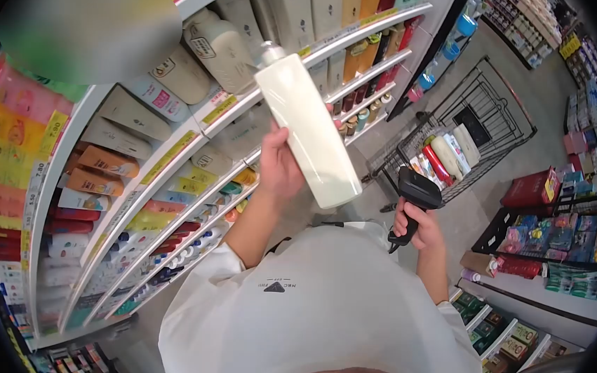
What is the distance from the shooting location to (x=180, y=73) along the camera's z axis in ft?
1.170

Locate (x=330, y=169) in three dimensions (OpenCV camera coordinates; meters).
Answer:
(0.043, -0.023, 0.287)

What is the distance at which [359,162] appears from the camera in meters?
1.519

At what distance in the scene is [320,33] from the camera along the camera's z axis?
0.410 meters

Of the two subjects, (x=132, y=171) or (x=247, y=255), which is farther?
(x=132, y=171)

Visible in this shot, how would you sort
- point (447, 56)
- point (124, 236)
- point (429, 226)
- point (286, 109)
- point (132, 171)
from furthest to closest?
point (447, 56)
point (124, 236)
point (132, 171)
point (429, 226)
point (286, 109)

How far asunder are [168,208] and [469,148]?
1.395m

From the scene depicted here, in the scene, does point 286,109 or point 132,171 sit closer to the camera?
point 286,109

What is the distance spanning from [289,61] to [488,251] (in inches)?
71.92

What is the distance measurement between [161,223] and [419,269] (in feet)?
2.875

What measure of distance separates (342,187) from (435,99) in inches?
72.03

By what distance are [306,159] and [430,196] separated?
22.5 centimetres

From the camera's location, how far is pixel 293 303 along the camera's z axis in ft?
0.707

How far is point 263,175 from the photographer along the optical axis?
30.1cm

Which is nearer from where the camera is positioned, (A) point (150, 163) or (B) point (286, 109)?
(B) point (286, 109)

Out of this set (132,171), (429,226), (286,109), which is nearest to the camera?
(286,109)

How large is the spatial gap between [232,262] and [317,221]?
1.207 metres

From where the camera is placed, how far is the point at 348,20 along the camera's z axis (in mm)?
415

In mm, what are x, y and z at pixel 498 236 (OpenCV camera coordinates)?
(1632, 416, 1148)

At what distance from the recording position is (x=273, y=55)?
258 millimetres

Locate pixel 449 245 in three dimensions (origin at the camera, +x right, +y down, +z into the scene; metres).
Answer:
(1.268, 0.501, 1.441)

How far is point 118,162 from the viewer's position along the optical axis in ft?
1.346

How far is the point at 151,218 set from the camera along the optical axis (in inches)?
24.81
